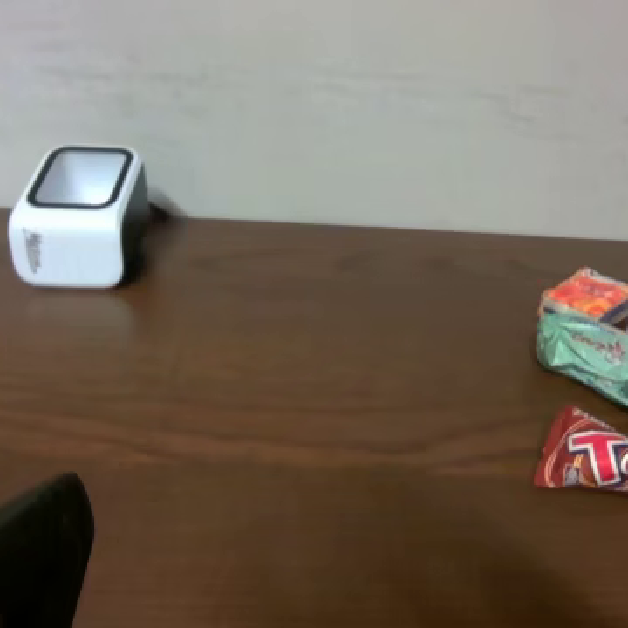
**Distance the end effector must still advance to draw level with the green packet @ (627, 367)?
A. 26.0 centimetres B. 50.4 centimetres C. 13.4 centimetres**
A. 26.0 centimetres

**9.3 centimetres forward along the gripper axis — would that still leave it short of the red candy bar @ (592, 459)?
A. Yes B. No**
A. Yes

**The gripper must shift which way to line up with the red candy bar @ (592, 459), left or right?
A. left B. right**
B. right

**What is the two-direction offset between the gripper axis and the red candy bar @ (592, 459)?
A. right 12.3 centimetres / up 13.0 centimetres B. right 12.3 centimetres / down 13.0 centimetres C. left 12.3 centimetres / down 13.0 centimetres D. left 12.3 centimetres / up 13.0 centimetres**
B. right 12.3 centimetres / down 13.0 centimetres

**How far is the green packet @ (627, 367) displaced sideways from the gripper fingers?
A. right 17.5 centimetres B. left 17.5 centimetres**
A. right 17.5 centimetres

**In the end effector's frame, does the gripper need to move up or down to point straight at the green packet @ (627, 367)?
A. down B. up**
A. down

